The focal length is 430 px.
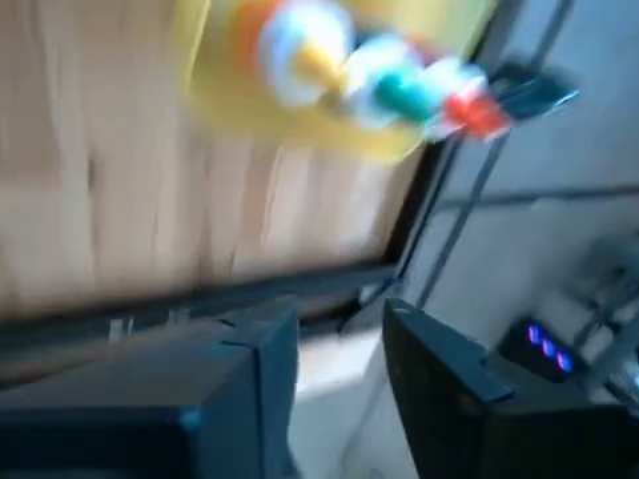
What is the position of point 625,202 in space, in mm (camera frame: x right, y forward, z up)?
(1871, 2684, 224)

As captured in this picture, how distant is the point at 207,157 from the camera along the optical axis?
247mm

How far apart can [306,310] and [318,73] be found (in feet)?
0.763

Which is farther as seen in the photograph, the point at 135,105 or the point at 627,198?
the point at 627,198

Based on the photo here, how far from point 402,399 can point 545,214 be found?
2512mm

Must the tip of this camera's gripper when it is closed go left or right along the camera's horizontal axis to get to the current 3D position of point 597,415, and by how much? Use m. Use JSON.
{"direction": "right", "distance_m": 0.018}

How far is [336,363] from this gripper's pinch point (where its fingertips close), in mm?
341

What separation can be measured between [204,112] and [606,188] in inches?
109.78

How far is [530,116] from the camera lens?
296mm

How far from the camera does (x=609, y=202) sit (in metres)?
2.587

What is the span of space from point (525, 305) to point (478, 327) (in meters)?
0.402

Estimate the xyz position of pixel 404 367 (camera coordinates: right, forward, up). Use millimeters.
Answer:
(17, 88, -26)

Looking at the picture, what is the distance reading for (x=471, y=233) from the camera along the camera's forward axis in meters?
2.074

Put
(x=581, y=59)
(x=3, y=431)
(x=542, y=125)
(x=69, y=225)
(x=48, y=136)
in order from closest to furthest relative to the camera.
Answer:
(x=3, y=431) → (x=48, y=136) → (x=69, y=225) → (x=581, y=59) → (x=542, y=125)

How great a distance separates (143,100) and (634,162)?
113.59 inches

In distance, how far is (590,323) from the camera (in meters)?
3.113

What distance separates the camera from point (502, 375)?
0.215 ft

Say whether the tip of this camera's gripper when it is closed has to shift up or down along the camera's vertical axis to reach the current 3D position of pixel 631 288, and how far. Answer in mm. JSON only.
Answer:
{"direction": "down", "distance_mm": 306}

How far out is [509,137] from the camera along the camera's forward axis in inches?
69.77

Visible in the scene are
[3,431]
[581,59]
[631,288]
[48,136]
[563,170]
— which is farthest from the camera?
[631,288]

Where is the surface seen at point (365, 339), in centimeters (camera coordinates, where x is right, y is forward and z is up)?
(4.5, 42.5, -9.8)

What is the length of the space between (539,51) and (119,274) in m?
1.724

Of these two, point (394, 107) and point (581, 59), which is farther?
point (581, 59)

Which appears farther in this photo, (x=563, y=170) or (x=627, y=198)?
(x=627, y=198)

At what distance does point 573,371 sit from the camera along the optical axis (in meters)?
2.827

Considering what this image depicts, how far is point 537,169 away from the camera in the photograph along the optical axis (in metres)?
2.013

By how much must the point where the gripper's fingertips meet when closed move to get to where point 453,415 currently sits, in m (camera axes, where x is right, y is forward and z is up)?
(0.014, -0.042, -0.009)
